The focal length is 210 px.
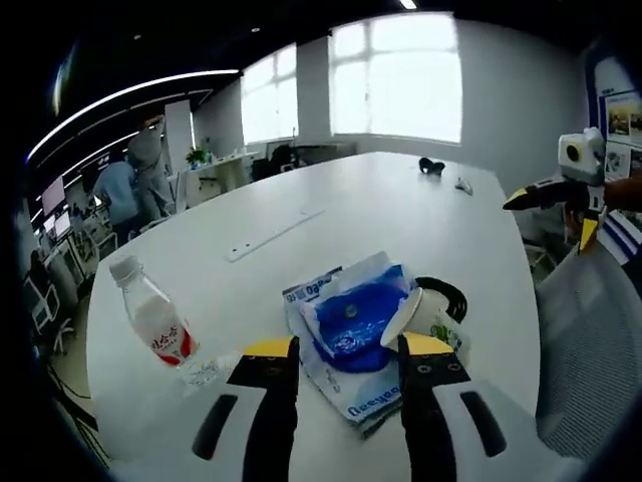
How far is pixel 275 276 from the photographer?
14.26 inches

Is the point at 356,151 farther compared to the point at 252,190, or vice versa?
the point at 356,151

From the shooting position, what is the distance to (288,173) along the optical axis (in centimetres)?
113.1

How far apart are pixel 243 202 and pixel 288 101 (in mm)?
3077

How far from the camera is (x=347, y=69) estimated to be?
207.7 cm

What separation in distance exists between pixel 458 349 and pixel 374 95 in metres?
2.75

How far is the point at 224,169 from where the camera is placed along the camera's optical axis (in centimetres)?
322.8

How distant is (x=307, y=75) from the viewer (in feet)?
7.72

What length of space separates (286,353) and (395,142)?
256.2 cm

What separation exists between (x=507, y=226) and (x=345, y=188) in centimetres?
59.4

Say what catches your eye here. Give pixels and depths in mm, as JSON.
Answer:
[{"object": "blue packet", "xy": [353, 326], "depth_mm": 236}]

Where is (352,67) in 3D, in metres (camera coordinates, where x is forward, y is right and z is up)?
(2.029, 0.134, 2.329)

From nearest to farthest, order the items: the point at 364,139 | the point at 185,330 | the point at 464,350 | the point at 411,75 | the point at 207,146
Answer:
the point at 185,330 → the point at 464,350 → the point at 411,75 → the point at 364,139 → the point at 207,146

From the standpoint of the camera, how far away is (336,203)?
661mm

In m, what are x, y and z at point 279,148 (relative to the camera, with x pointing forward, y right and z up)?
(2.364, -0.785, 1.234)

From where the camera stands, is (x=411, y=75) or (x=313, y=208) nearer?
(x=313, y=208)

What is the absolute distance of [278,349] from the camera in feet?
0.30

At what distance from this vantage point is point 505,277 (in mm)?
319
